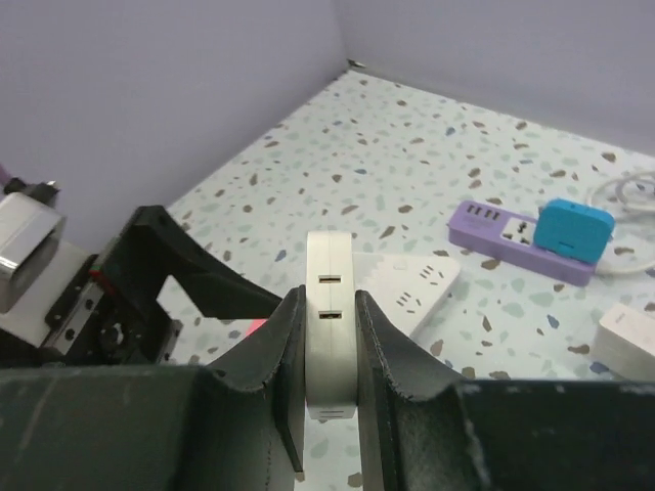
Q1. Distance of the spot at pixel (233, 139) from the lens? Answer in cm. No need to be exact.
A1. 76 cm

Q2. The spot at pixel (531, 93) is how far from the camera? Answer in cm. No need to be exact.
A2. 60 cm

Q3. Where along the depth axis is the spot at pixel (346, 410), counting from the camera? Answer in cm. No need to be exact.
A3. 13 cm

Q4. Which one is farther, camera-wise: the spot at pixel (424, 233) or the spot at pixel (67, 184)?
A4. the spot at pixel (67, 184)

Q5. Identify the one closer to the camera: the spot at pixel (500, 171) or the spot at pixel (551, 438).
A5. the spot at pixel (551, 438)

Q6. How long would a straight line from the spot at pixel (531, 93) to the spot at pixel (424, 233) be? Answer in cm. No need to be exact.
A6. 29 cm

